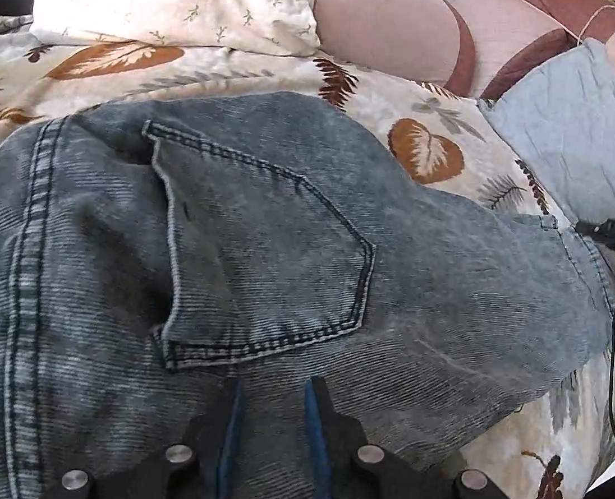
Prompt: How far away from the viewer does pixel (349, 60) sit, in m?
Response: It's roughly 0.523 metres from the lens.

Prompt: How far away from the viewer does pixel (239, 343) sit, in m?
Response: It's roughly 0.121 metres from the lens.

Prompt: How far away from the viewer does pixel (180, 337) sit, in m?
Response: It's roughly 0.106 metres from the lens.

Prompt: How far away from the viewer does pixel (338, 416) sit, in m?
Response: It's roughly 0.089 metres from the lens.

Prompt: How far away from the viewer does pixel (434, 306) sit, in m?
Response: It's roughly 0.185 metres from the lens.

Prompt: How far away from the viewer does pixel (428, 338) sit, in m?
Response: It's roughly 0.168 metres from the lens.

